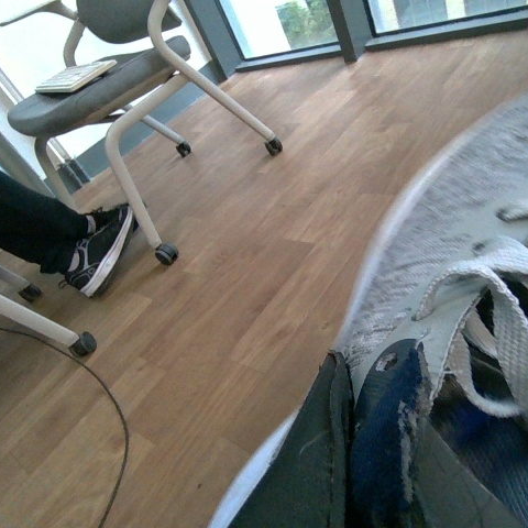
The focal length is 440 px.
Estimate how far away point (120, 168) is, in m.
1.086
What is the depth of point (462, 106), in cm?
119.9
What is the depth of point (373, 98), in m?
1.497
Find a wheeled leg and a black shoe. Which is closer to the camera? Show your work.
Wheeled leg: at (83, 345), depth ≈ 102.9 cm
Black shoe: at (97, 252), depth ≈ 122.3 cm
Comparison: 102.9 < 122.3
Closer to the camera: wheeled leg
